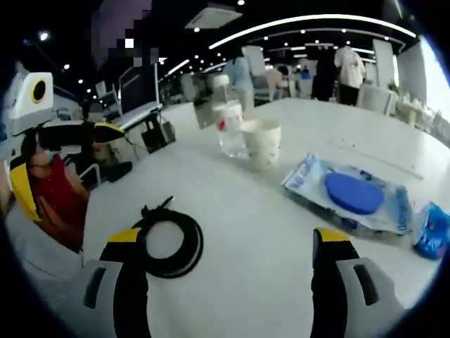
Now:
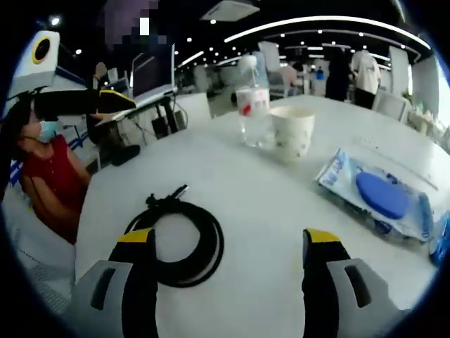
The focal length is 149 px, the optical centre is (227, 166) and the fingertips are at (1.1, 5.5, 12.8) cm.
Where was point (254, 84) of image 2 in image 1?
[226, 101]
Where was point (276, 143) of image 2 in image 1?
[248, 154]
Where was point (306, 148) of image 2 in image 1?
[276, 155]
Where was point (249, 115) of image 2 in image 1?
[225, 130]
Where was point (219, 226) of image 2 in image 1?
[200, 229]
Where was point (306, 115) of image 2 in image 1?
[273, 127]
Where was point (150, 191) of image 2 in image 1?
[143, 203]
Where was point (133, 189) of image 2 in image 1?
[129, 202]
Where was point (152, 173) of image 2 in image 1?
[144, 187]
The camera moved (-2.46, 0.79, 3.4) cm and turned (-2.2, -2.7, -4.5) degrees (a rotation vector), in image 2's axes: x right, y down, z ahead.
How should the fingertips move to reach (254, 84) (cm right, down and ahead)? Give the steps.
Match in image 1: (226, 101)
Lens distortion: too large to triangulate
Depth by eye ≈ 22.4 cm
Right of the camera ≈ 4.4 cm
Down from the camera ≈ -13.8 cm
Offset = (right, down, depth) − fingertips = (4.4, -13.8, 22.4) − (1.1, 5.5, 12.8) = (3.3, -19.3, 9.6) cm
Between the fingers? no
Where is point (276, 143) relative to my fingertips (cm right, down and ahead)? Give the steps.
Match in image 1: (248, 154)
Lens distortion: too large to triangulate
Depth by eye ≈ 22.0 cm
Right of the camera ≈ 7.5 cm
Down from the camera ≈ -3.5 cm
Offset = (right, down, depth) − fingertips = (7.5, -3.5, 22.0) − (1.1, 5.5, 12.8) = (6.4, -9.0, 9.2) cm
Between the fingers? no
